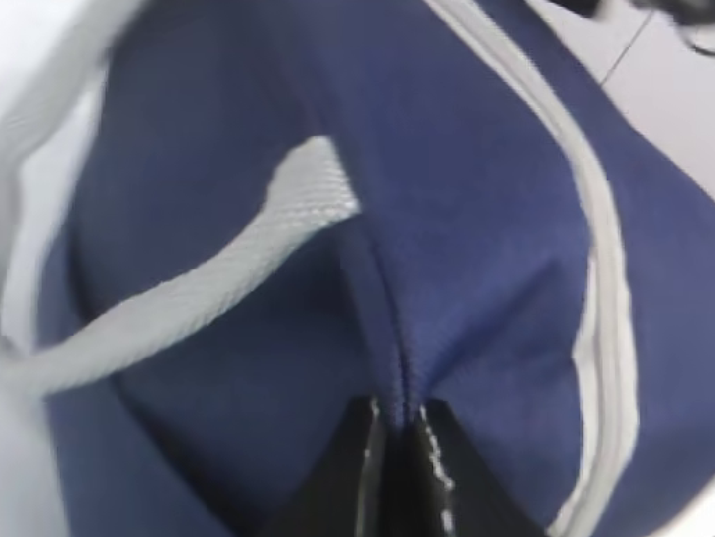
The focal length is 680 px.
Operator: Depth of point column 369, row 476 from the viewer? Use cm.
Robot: 8.9 centimeters
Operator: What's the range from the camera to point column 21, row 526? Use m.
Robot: 0.264 meters
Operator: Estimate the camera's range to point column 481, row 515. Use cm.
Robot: 8.0 centimeters
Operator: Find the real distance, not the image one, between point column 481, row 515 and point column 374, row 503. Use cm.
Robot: 1.4 centimeters
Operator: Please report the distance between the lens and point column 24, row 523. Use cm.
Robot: 26.6 centimeters
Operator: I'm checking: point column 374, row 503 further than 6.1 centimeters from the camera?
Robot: yes
